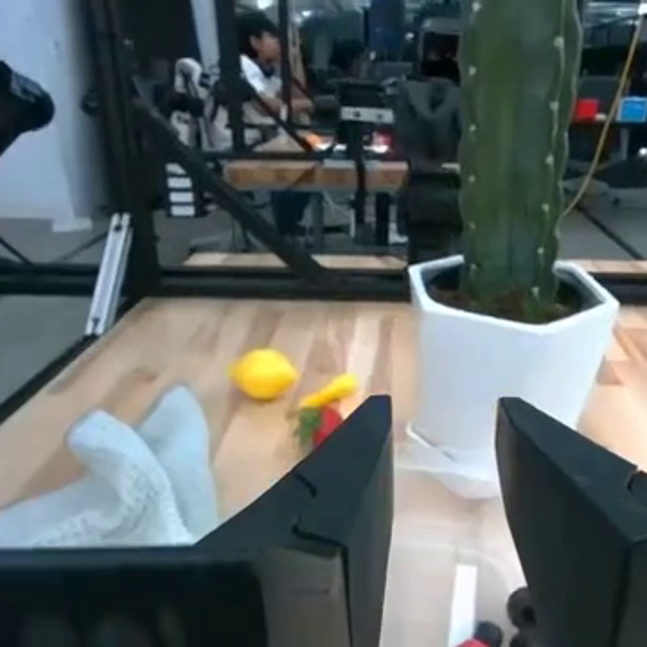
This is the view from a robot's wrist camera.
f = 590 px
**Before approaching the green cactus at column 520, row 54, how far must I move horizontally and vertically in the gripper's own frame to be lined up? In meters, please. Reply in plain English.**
In the gripper frame, pointing the fingers straight at the green cactus at column 520, row 54 calls for a shift of 0.054 m right and 0.081 m up.

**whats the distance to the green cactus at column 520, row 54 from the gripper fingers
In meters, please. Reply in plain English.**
Distance from the claw tips to the green cactus at column 520, row 54 is estimated at 0.277 m.

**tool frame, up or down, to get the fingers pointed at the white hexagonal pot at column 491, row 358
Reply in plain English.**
To aim directly at the white hexagonal pot at column 491, row 358, the end effector must shift, in its own frame, down.

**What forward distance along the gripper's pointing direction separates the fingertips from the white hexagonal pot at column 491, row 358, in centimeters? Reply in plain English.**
To be level with the white hexagonal pot at column 491, row 358, the gripper must still advance 23.3 cm.

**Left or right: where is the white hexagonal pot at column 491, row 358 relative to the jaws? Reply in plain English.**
The white hexagonal pot at column 491, row 358 is positioned to the gripper's right.

